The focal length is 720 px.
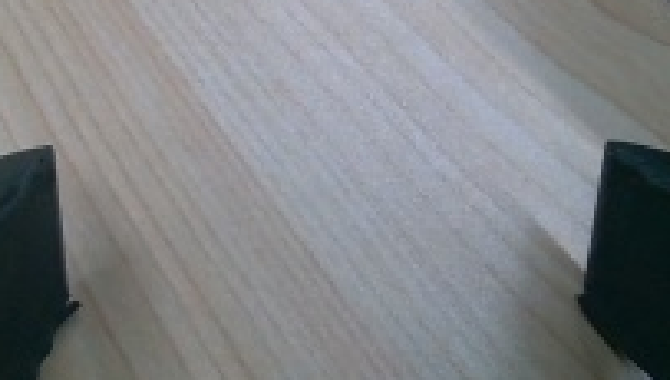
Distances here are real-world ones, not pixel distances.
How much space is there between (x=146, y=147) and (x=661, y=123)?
8.3cm

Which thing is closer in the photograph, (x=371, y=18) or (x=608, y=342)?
(x=608, y=342)

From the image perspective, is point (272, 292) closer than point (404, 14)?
Yes

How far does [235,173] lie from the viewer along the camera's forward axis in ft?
0.362

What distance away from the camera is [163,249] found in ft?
0.342

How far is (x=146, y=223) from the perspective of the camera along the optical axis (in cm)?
10.6

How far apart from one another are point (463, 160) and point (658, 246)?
0.039m

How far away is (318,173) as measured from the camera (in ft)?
0.366

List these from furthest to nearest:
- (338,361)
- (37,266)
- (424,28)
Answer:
(424,28) → (338,361) → (37,266)

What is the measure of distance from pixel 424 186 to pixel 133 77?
5.0 cm

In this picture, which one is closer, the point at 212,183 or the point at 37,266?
the point at 37,266

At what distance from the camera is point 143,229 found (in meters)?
0.105

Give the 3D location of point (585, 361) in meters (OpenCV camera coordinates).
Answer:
(0.034, 0.023, 0.103)

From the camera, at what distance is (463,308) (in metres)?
0.104

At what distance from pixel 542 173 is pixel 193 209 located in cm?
5.4

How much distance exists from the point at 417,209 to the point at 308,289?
0.068 feet

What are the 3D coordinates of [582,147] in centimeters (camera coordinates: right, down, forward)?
(3.9, -0.7, 11.7)

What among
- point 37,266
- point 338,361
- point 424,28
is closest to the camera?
point 37,266

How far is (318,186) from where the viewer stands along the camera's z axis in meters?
0.111

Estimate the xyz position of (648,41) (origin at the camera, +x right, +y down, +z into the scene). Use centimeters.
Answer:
(5.4, -2.6, 12.8)

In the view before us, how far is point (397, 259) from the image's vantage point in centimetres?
10.7

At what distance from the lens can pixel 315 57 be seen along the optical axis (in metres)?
0.121

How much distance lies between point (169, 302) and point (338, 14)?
5.8cm
